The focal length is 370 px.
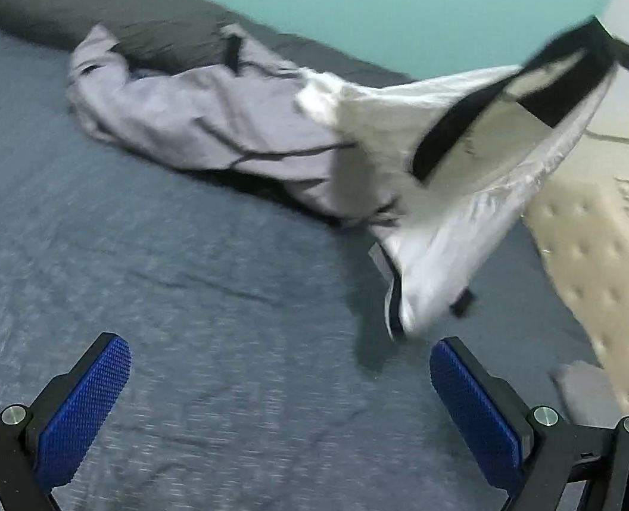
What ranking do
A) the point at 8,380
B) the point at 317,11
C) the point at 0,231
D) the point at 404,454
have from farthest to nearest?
the point at 317,11 → the point at 404,454 → the point at 0,231 → the point at 8,380

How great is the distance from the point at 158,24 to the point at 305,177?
548mm

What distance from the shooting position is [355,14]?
0.959 meters

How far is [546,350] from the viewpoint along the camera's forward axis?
744mm

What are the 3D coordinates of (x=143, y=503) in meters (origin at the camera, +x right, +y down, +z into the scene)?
(-0.139, 0.219, 0.240)

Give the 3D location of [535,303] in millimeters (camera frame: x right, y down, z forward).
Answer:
(611, 141, 883)

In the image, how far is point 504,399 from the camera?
81 mm

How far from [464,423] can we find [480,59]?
1355 mm

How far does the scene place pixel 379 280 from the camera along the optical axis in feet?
2.092

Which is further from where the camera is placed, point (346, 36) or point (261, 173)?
point (346, 36)

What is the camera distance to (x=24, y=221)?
1.147 feet

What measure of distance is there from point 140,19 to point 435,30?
902mm

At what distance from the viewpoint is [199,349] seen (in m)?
0.377

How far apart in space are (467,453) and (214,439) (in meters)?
0.374

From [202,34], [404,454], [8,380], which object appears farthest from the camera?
[202,34]

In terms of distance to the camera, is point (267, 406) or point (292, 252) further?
point (292, 252)

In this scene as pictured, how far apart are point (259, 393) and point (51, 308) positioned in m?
0.239

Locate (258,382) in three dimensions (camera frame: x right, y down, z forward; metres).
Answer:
(-0.058, 0.139, 0.384)

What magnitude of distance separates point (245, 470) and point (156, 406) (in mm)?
104

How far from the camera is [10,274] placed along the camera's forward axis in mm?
299

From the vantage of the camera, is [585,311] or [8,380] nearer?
[8,380]

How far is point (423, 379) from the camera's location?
51.3cm

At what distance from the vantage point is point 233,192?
60.7 centimetres
